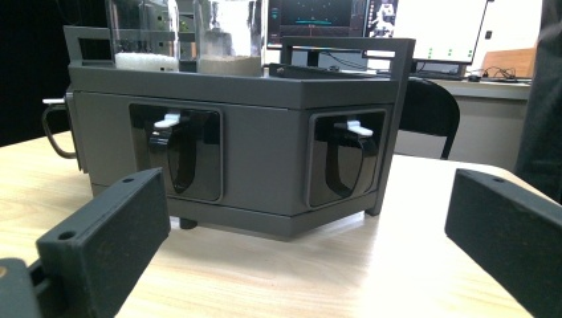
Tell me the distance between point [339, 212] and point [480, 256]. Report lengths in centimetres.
15.4cm
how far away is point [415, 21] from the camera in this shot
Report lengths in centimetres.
165.6cm
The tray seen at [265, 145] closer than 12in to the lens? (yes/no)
yes
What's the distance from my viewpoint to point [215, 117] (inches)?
7.9in
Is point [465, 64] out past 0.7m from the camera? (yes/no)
yes
